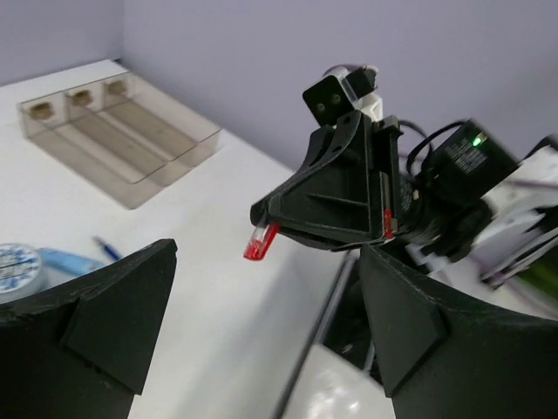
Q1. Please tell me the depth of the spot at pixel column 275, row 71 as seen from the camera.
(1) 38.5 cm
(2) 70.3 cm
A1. (2)

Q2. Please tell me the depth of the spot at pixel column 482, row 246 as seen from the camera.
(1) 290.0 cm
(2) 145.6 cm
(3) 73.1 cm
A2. (3)

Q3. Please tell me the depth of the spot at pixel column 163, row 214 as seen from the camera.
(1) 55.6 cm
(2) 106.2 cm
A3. (1)

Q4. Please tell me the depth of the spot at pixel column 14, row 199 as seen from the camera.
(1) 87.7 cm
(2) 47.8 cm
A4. (2)

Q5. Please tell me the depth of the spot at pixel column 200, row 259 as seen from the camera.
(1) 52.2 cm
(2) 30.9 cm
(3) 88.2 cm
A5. (1)

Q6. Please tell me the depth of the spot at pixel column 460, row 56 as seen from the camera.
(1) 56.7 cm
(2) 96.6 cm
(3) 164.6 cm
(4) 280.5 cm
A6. (1)

